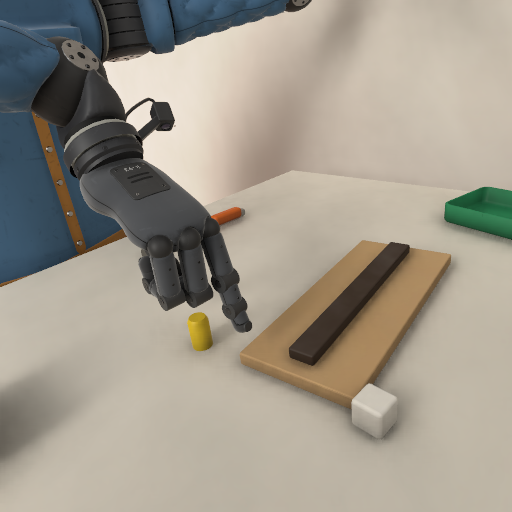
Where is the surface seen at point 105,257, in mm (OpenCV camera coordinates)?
(-226, 2, 629)

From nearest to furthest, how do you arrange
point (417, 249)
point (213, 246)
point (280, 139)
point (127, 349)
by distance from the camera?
point (213, 246), point (127, 349), point (417, 249), point (280, 139)

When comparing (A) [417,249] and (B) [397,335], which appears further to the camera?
(A) [417,249]

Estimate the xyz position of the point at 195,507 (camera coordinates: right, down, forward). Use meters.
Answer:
(-0.037, 0.155, 0.258)

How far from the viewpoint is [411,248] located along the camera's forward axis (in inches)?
19.99

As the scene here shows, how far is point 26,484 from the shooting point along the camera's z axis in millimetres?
287

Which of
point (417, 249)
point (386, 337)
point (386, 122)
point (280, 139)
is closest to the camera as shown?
point (386, 337)

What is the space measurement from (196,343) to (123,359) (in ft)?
0.238

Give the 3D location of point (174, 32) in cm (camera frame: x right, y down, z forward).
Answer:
(-14.0, -38.3, 71.8)

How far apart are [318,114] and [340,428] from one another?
87.4 centimetres

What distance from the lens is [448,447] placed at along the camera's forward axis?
0.275 meters

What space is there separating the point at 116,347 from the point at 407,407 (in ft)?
0.902

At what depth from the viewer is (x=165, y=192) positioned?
1.091ft

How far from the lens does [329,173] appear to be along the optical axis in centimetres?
107.5

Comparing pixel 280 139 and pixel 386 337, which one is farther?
pixel 280 139

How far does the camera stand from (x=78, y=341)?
0.436 metres

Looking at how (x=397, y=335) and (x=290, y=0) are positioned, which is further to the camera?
(x=290, y=0)

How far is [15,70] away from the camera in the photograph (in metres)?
0.306

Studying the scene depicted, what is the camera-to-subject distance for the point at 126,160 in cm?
34.7

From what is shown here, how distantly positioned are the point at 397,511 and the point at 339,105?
89.8cm

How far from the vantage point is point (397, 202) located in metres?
0.691

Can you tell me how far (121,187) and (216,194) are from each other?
1.137m

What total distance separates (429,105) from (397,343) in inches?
25.27
